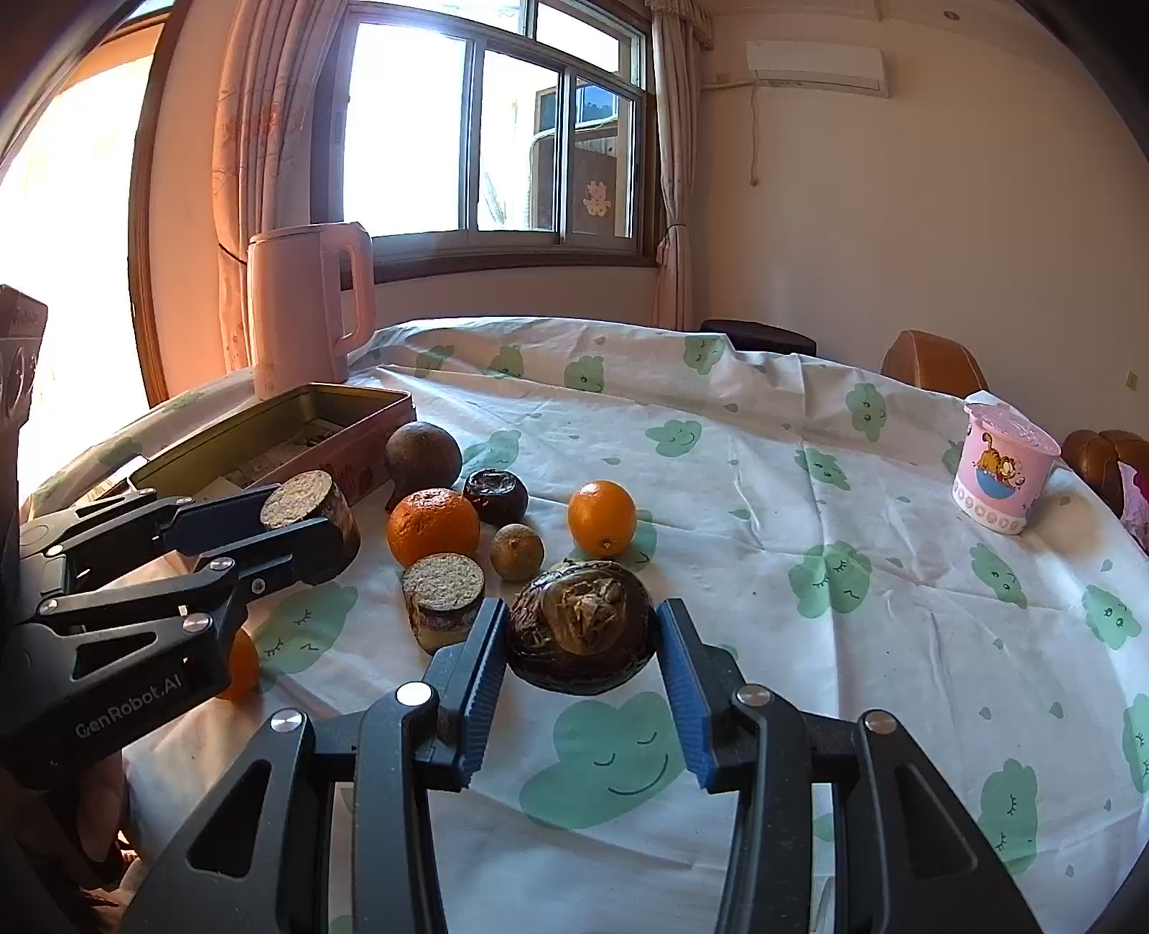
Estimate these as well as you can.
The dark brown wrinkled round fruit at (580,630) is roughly 1.5 inches across.
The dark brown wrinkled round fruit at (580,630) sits 4.0 inches from the camera.
